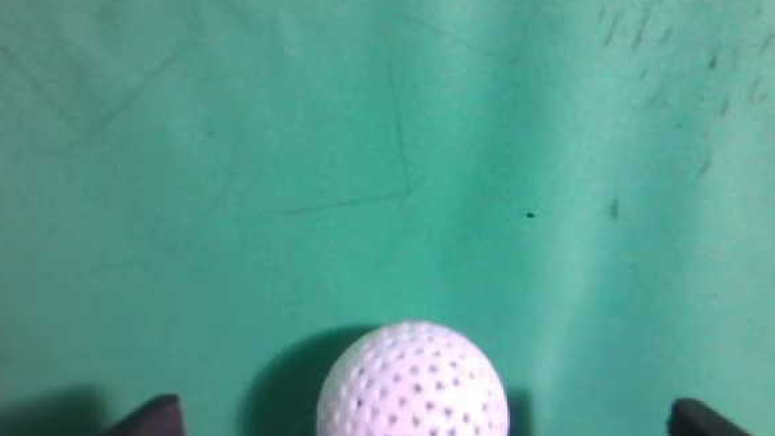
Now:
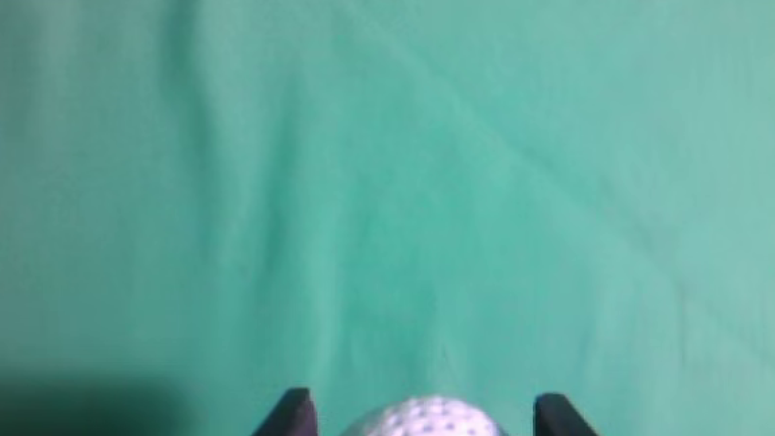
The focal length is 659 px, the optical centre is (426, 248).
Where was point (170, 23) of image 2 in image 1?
out of view
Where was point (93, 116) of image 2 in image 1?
out of view
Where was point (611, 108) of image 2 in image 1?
out of view
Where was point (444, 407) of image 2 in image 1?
moved
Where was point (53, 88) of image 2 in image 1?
out of view
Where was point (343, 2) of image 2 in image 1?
out of view
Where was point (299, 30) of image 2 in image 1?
out of view
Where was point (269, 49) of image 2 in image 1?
out of view
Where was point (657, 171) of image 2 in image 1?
out of view
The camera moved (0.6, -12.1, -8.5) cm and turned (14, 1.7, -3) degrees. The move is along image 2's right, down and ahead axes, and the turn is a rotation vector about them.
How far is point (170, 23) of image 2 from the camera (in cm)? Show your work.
In image 1: out of view, so can't triangulate
Depth by eye ≈ 26.3 cm
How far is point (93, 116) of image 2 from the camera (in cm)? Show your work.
In image 1: out of view, so can't triangulate
Depth by eye ≈ 26.1 cm
